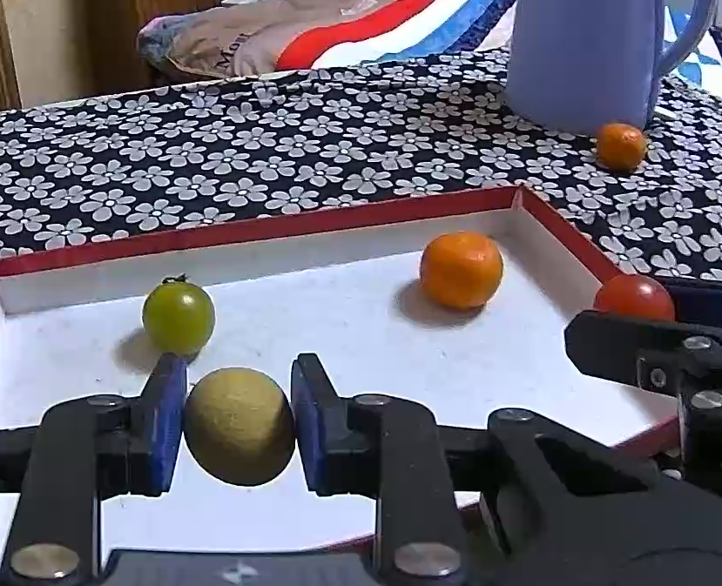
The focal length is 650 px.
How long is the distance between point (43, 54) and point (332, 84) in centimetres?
76.7

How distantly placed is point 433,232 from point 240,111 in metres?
0.27

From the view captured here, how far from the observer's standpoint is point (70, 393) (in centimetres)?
27.7

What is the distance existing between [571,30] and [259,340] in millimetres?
409

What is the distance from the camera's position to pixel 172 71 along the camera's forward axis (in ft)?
3.62

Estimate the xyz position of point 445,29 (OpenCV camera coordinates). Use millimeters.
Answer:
(225, -633, 1500)

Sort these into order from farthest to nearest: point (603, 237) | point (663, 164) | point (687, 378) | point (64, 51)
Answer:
point (64, 51)
point (663, 164)
point (603, 237)
point (687, 378)

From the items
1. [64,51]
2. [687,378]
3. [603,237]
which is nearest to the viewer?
[687,378]

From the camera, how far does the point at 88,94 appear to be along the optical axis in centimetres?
122.1

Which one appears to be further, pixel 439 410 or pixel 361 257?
pixel 361 257

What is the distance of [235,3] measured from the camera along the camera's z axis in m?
1.30

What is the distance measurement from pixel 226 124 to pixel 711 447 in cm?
50.0

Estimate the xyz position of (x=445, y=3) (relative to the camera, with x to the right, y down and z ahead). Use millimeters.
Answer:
(243, -739, 1578)

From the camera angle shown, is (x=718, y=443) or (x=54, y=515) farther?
(x=718, y=443)

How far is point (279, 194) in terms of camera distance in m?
0.45

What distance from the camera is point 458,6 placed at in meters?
1.63

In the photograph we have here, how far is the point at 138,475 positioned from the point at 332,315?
24.0 cm

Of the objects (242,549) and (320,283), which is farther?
(320,283)

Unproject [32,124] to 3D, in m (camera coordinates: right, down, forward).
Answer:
(-0.306, -0.155, 0.543)

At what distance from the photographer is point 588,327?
7.07 inches

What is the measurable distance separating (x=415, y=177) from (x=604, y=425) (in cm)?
25.3

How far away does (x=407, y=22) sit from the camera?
1.39 m

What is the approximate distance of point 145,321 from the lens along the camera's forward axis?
29.4 cm
